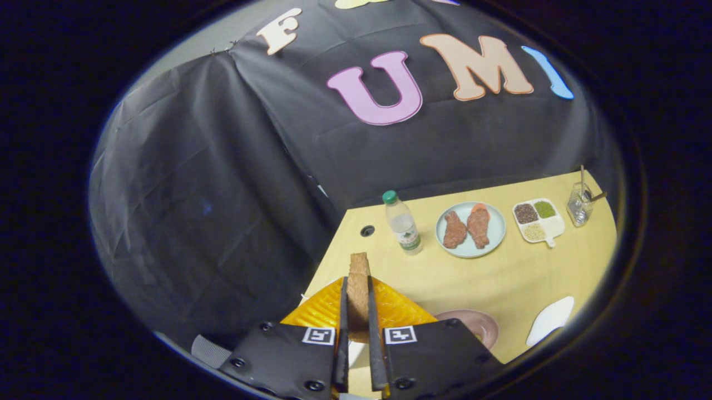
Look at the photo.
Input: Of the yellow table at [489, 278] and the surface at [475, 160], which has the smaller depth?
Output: the yellow table at [489, 278]
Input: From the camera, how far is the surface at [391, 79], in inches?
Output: 18.2 inches
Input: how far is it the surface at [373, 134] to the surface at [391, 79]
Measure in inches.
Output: 10.2 inches
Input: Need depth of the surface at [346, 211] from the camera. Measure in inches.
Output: 33.1 inches
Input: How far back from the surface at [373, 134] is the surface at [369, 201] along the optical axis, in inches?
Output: 8.7 inches
